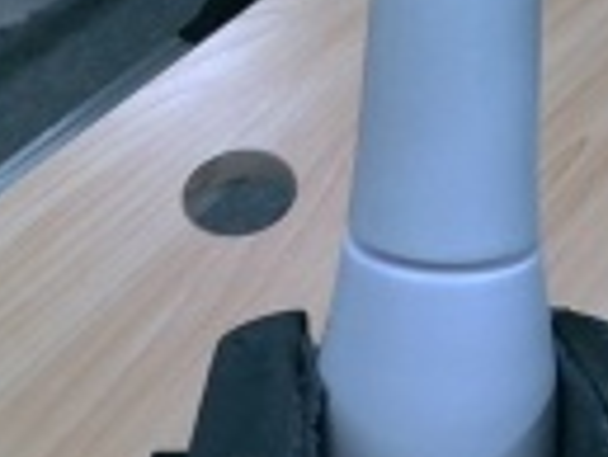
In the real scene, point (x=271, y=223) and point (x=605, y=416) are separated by 35.3 cm, point to point.
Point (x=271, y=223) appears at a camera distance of 43.4 cm.
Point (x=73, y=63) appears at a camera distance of 144.4 cm.
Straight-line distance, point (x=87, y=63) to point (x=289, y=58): 99.9 cm.
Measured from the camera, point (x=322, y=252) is 41.7 cm away.
